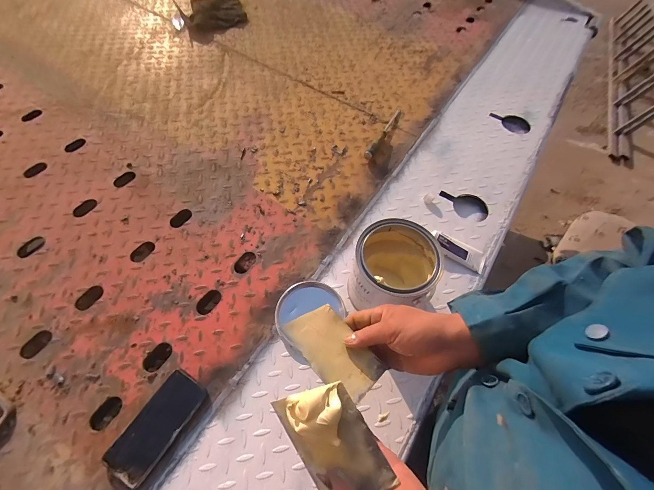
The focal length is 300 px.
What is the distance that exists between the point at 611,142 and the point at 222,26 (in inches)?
98.08

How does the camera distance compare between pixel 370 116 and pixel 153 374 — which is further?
pixel 370 116

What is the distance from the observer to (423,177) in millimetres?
805

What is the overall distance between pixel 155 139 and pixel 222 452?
77.6 cm

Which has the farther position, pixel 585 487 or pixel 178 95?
pixel 178 95

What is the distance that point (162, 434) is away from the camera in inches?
19.35

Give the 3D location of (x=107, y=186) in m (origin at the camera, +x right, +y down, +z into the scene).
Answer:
(-0.542, -0.143, 0.738)

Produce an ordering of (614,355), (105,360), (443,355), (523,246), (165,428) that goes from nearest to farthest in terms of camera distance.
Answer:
1. (614,355)
2. (443,355)
3. (165,428)
4. (105,360)
5. (523,246)

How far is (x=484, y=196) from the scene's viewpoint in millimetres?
781

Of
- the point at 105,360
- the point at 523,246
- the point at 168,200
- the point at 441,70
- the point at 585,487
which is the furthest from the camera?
the point at 523,246

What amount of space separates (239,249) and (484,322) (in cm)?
50.4

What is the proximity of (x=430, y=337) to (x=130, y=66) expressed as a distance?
4.041 feet

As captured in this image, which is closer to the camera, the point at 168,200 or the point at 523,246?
the point at 168,200

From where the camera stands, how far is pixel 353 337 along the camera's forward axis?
0.387 m

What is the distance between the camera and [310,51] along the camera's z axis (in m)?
1.074

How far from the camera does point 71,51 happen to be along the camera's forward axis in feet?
3.377

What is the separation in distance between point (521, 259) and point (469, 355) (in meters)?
1.537

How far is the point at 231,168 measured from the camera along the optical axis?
2.593 ft

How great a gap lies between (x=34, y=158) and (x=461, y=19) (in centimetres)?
155.8

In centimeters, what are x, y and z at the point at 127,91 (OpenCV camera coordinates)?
(-61.9, -47.7, 92.8)

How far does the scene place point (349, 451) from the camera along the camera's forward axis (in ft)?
0.982

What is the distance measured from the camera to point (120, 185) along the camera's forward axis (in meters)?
0.742

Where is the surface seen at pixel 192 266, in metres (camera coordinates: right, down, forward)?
(-0.290, 0.047, 0.644)
